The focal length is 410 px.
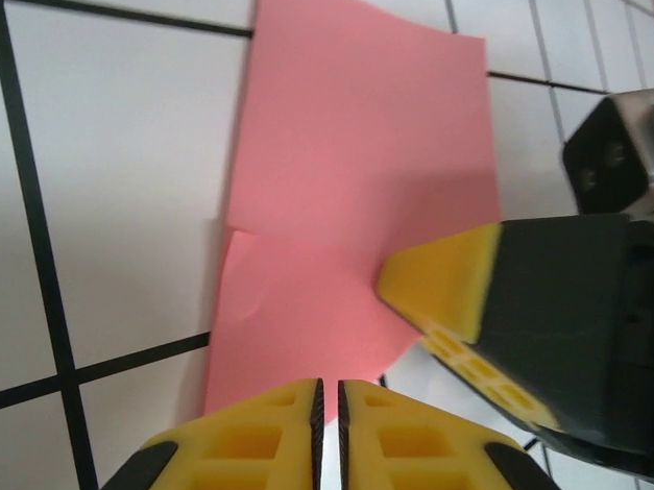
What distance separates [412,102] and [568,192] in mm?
150

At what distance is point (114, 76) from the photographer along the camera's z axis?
11.9 cm

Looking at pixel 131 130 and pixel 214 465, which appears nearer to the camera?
pixel 214 465

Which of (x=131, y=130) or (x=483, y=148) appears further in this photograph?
(x=483, y=148)

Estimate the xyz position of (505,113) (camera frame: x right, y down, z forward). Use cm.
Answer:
(10.5, -7.7, 24.2)

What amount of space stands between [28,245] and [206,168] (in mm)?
53

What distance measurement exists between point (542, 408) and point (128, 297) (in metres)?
0.112

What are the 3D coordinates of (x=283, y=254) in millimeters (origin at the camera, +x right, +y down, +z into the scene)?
(-15, 3, 142)

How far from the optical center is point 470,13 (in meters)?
0.235

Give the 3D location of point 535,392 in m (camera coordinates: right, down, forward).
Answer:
(0.051, 0.036, 0.099)

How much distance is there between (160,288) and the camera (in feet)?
0.387

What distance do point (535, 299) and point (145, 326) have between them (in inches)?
4.13

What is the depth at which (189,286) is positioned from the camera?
0.404 feet

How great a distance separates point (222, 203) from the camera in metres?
0.133

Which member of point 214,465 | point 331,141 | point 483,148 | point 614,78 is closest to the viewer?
point 214,465

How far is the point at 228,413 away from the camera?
0.074 meters

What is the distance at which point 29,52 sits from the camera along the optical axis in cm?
10.7

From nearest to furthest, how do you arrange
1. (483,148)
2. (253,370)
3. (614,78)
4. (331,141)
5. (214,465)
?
(214,465) → (253,370) → (331,141) → (483,148) → (614,78)

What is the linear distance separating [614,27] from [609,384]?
0.407m

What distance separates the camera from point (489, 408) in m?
0.196

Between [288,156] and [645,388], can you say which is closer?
[645,388]

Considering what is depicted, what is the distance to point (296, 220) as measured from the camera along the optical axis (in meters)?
0.147

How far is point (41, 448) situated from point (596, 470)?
28.8cm
